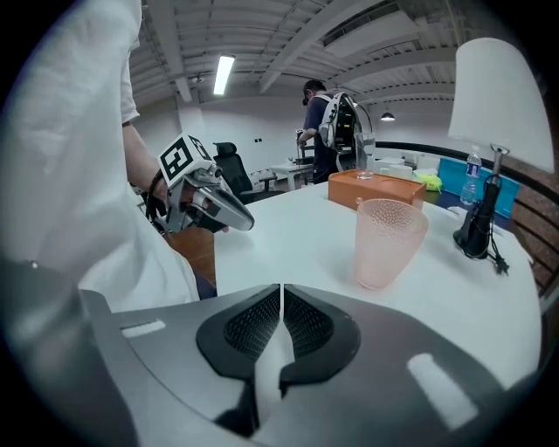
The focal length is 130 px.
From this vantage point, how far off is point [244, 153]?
It's about 353.5 centimeters away.
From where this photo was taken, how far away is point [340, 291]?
It's 15.3 centimeters away.
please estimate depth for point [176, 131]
The camera is 257.1 centimeters from point [176, 131].
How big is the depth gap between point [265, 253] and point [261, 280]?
5.4 centimeters farther.
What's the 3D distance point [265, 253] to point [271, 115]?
Best guess: 454.3 centimeters.
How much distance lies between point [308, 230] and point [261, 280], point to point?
Straight line: 14.9 centimeters.
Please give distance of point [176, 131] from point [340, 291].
Straight line: 448.7 centimeters.
